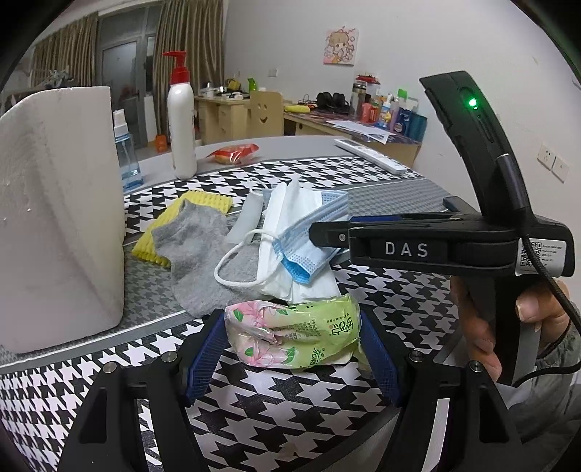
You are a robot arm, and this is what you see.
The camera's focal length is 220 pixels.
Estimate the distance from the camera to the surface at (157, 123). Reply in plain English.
The distance between the lens and the surface at (157, 123) is 2.564 m.
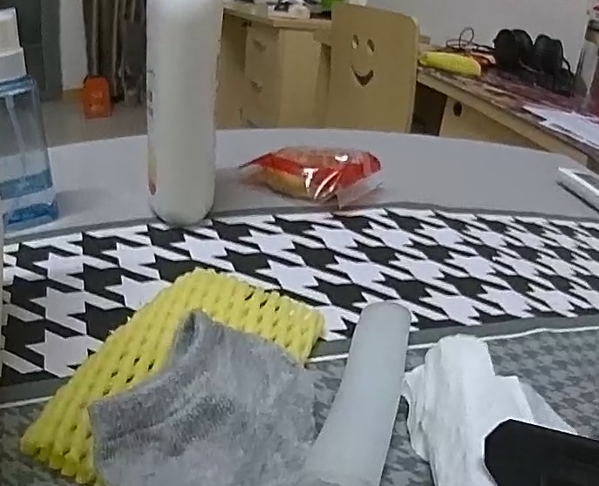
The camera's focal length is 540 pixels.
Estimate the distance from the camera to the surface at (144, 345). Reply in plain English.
The distance between the lens and the surface at (144, 345) is 0.181 m.
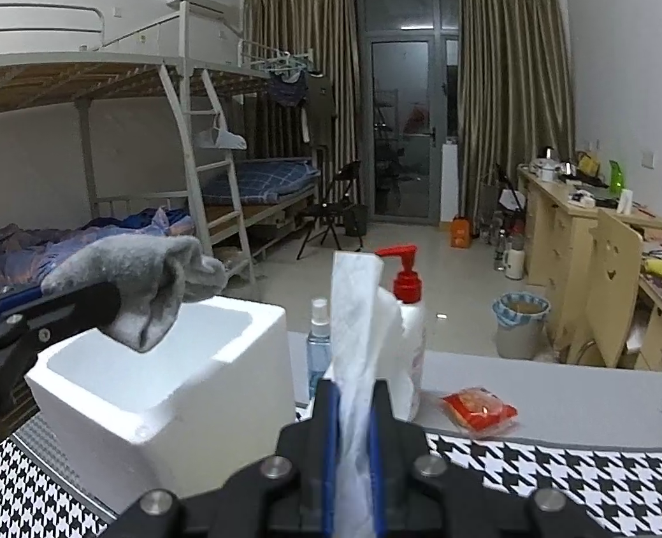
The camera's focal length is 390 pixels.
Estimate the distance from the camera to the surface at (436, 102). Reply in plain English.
The distance between the lens and the surface at (436, 102) is 3.540 m.
